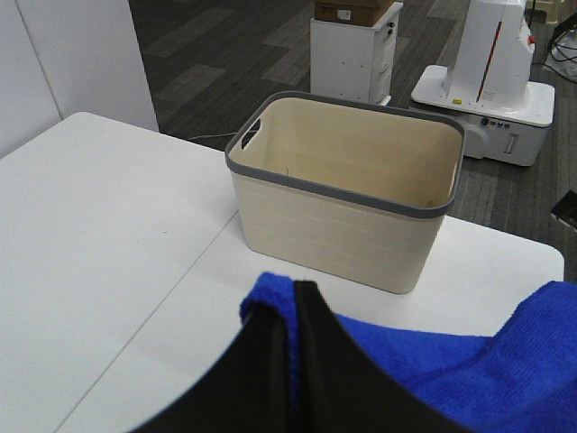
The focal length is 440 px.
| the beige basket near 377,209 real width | 0.346 meters. |
